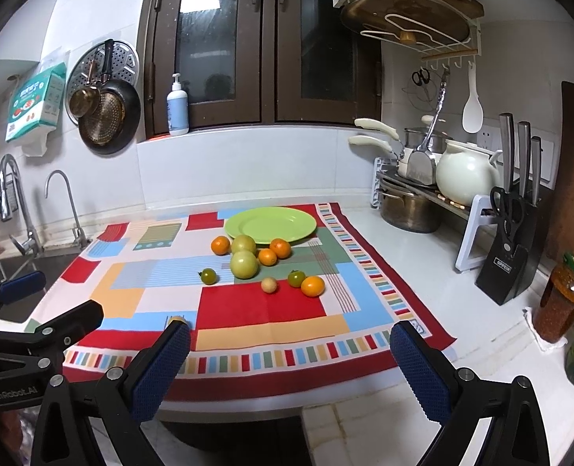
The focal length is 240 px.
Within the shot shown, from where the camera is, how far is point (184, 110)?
0.580 m

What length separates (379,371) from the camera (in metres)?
0.235

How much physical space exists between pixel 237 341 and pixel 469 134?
702mm

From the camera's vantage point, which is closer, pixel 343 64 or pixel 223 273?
pixel 223 273

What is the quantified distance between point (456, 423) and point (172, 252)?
0.553 m

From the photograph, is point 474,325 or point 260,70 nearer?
point 474,325

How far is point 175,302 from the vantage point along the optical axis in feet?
1.150

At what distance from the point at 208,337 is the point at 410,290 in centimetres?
33.2

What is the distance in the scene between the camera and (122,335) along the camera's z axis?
0.274m

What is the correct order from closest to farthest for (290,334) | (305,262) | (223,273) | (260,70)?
1. (290,334)
2. (223,273)
3. (305,262)
4. (260,70)

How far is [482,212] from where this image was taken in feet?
1.185

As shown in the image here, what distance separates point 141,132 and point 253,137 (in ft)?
1.146

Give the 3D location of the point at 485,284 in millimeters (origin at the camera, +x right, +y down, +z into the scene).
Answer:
(386, 92, 348)

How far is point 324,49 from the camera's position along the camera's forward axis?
1.992 ft

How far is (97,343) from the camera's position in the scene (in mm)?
251

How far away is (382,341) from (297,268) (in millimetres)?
208

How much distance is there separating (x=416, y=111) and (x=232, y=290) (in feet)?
2.345

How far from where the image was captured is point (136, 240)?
55.6cm

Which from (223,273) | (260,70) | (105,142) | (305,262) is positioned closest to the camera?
(223,273)

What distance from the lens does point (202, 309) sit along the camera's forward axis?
1.111ft

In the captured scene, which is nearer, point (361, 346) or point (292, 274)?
point (361, 346)

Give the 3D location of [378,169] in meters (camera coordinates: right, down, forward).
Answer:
(0.278, -0.198, 0.693)

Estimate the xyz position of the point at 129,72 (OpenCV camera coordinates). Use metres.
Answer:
(-0.450, -0.471, 0.469)
